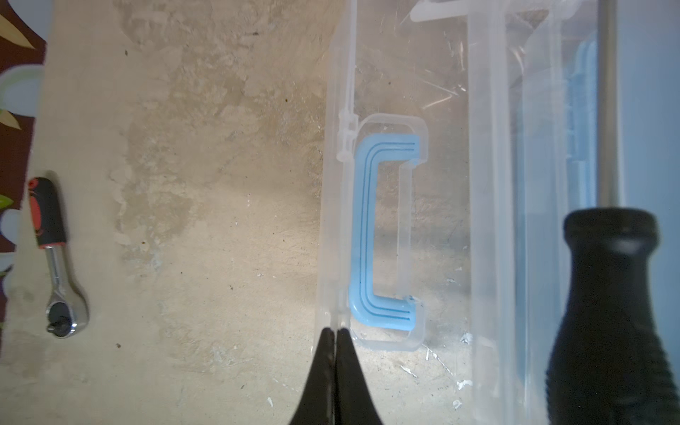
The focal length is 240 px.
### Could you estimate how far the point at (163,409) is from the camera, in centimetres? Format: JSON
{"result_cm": 23.6}

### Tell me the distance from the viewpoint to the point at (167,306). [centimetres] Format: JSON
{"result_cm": 24.0}

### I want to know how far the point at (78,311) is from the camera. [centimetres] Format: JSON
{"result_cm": 23.6}

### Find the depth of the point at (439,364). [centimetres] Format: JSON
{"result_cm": 22.6}

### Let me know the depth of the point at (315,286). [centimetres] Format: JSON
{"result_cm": 23.4}

